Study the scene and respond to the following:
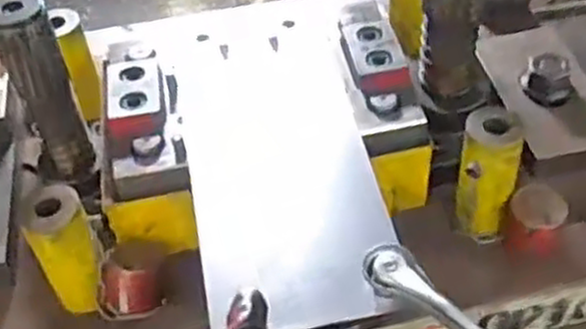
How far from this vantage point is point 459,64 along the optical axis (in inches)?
22.93

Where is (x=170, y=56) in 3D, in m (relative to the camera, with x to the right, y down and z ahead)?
(-0.096, -0.084, 0.614)

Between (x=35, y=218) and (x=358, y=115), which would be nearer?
(x=35, y=218)

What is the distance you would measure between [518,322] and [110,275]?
0.965ft

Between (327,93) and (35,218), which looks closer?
(35,218)

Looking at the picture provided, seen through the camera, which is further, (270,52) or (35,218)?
(270,52)

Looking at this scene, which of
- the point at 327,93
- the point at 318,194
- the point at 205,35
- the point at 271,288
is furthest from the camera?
the point at 205,35

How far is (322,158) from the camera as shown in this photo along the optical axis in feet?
1.75

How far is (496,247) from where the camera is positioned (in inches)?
22.80

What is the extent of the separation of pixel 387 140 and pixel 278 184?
0.09m

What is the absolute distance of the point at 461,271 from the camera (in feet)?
1.92

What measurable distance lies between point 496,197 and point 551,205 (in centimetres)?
3.8

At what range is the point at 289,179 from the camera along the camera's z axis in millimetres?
525

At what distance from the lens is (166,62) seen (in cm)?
60.7

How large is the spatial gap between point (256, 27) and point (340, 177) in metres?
0.17

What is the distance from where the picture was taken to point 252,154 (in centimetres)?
54.4

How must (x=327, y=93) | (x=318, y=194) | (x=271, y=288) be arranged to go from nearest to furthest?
(x=271, y=288), (x=318, y=194), (x=327, y=93)

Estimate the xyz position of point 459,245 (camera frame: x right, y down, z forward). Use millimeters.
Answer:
(126, 61, 586)

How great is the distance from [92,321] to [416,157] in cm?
26.2

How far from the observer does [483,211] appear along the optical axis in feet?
1.84

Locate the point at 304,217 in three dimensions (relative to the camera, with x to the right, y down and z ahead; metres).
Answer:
(0.007, 0.034, 0.501)

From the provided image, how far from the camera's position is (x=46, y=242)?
0.51m

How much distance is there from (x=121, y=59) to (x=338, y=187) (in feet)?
0.71
